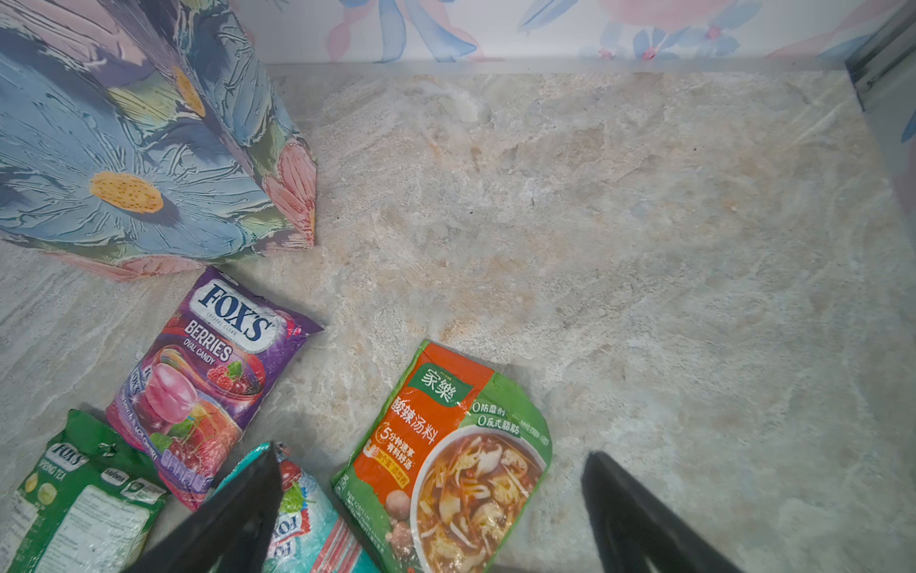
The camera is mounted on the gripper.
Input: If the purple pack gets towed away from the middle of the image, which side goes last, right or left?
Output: right
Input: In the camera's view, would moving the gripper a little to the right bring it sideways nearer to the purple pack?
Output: no
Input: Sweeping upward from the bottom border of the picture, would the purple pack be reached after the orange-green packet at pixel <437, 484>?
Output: yes
